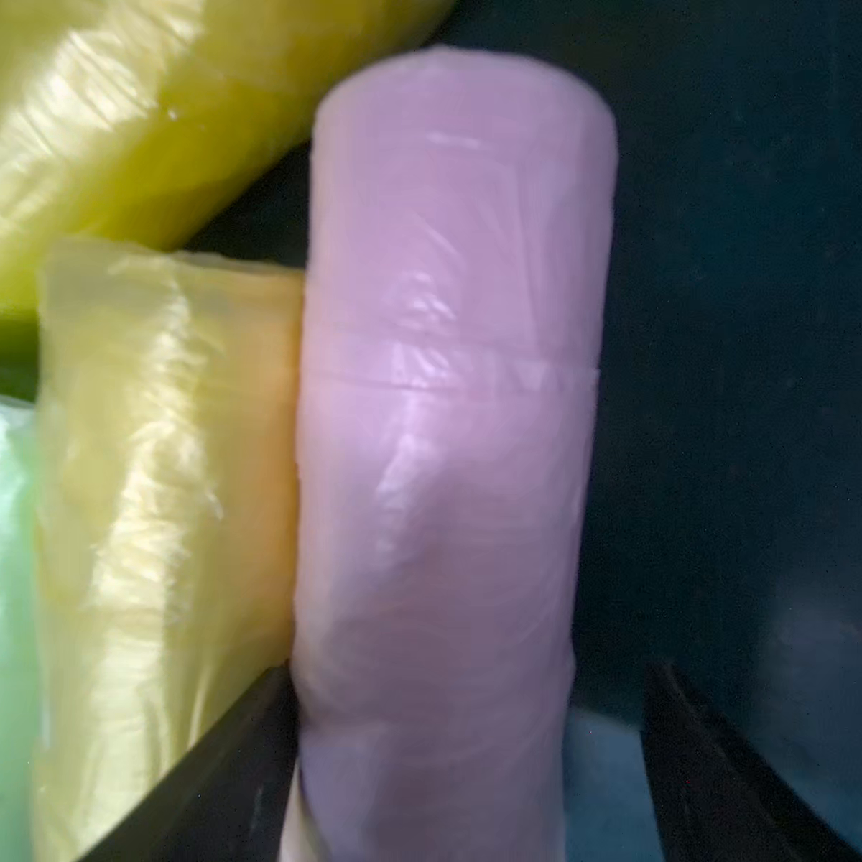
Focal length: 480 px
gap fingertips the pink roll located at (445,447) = 5.4 cm
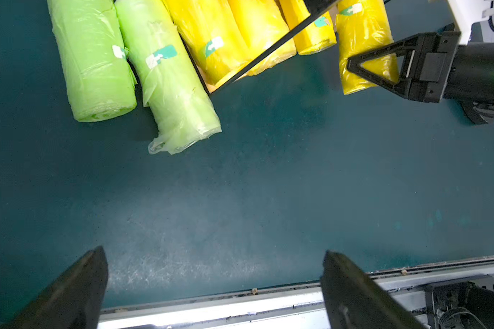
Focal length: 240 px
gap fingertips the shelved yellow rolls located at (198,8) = 20.0 cm
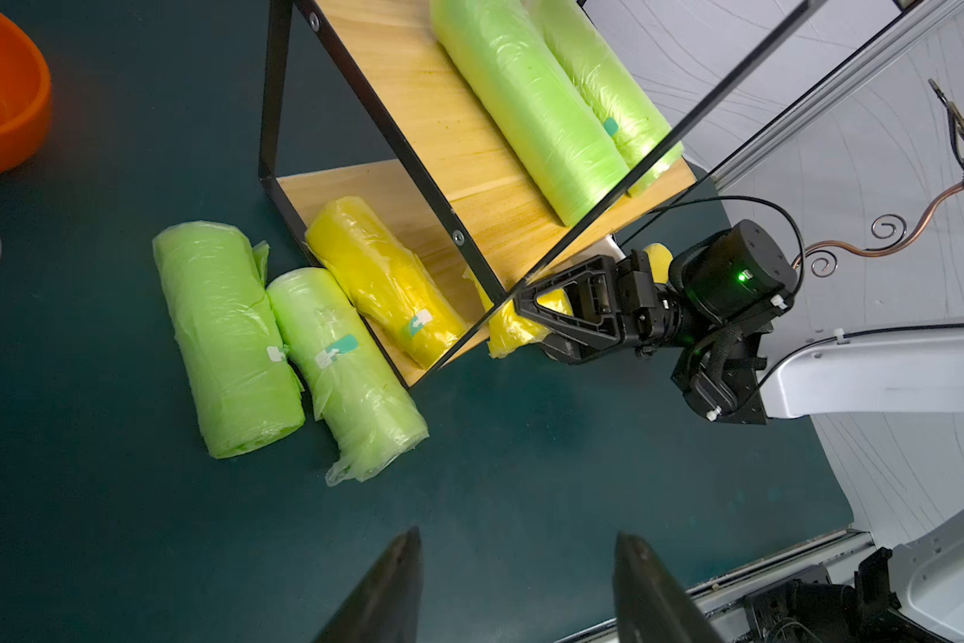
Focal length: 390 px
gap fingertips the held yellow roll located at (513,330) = 18.6 cm
